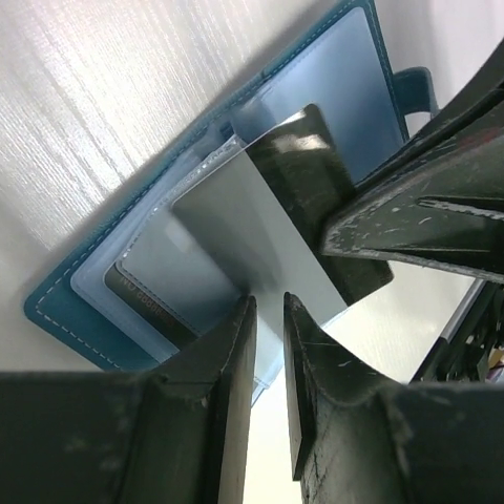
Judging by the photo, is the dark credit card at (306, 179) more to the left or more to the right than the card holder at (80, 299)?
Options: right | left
right
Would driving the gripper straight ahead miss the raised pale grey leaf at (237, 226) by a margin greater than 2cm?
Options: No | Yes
Yes
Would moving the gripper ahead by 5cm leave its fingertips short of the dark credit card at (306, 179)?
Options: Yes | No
No
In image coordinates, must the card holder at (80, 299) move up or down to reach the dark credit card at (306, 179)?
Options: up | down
up
